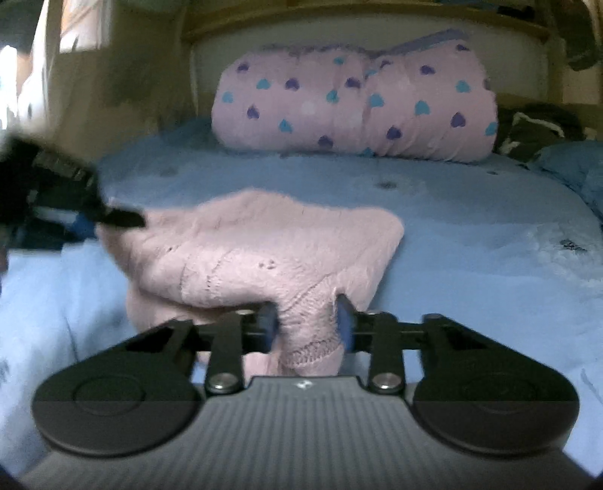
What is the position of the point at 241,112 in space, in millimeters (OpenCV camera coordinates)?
(-195, -366, 766)

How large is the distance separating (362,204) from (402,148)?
0.359 m

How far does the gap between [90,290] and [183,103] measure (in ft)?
4.707

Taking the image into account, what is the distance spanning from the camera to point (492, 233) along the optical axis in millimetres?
325

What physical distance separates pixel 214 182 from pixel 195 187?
4.6 cm

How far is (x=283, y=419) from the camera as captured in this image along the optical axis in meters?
0.045

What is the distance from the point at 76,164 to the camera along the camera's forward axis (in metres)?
0.120

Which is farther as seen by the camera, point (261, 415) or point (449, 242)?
point (449, 242)

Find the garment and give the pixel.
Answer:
(264, 241)

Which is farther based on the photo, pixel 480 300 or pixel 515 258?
pixel 515 258

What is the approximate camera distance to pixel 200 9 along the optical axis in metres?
1.107

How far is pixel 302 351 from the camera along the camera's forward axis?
12.4 cm

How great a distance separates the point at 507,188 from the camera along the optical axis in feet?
1.664

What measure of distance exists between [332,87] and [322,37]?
67.5 cm

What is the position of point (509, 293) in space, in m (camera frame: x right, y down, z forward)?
(0.197, 0.057, 0.215)

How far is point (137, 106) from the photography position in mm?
1044

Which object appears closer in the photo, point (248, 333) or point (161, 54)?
point (248, 333)

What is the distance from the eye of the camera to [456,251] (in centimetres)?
29.3
